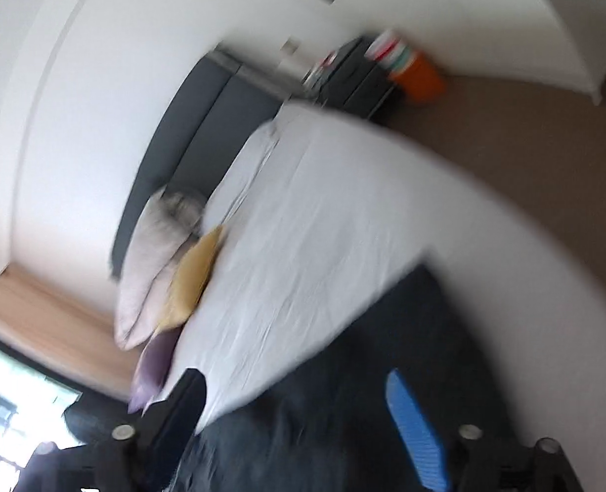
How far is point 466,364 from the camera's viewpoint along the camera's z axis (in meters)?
0.116

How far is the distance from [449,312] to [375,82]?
5.730 ft

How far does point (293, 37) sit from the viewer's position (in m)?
1.770

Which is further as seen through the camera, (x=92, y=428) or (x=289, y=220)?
(x=92, y=428)

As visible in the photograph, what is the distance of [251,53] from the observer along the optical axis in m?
1.789

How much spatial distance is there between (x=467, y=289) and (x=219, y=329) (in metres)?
0.505

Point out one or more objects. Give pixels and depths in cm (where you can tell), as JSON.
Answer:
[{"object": "orange bin", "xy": [419, 76], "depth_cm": 133.5}, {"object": "pants", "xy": [321, 467]}]

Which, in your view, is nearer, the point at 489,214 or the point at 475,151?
the point at 489,214

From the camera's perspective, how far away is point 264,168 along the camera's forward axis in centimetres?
118.1

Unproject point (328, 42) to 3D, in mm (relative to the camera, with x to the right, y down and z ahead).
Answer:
(192, -1472, 1811)

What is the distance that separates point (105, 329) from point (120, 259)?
2.716 ft

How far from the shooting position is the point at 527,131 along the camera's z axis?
2.565 feet

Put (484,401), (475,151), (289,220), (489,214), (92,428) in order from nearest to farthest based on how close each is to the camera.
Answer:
(484,401) → (489,214) → (289,220) → (475,151) → (92,428)

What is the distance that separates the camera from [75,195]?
2.005m

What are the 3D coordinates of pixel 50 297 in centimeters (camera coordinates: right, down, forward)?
(-249.7, 40.9, 220.5)

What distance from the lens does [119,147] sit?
6.303 feet

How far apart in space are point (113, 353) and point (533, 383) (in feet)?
9.945

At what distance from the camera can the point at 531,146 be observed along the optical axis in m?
0.748
